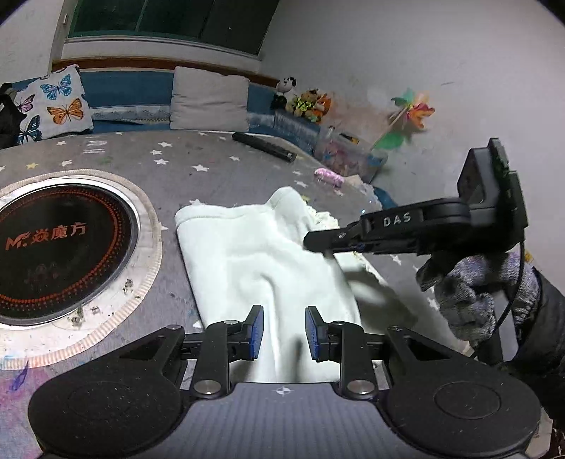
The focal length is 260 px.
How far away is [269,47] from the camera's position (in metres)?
2.24

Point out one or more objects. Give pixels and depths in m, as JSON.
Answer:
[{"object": "pale mint garment", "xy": [261, 261], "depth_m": 0.230}, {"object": "black remote", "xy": [263, 146], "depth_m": 0.599}, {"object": "round black induction hob", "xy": [59, 247], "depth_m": 0.206}]

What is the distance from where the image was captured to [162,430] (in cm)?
4.1

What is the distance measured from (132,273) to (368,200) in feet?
1.67

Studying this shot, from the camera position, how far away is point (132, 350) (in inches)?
2.90

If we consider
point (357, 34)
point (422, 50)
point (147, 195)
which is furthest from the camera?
point (357, 34)

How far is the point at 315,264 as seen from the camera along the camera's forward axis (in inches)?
9.01

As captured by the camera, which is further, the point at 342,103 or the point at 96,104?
the point at 342,103

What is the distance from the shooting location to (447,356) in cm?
6.8

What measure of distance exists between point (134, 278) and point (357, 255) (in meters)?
0.27

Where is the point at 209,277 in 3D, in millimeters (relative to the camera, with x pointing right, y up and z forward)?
(-66, -26, 223)

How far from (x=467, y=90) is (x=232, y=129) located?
1.61m

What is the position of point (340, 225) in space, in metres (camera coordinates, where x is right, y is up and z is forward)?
(0.091, 0.036, 0.426)

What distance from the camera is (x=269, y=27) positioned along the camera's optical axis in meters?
2.17

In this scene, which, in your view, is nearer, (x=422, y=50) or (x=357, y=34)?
(x=422, y=50)

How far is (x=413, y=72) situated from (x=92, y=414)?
1925 mm

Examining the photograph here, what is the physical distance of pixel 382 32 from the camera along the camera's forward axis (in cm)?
133.5

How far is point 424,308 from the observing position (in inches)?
12.82
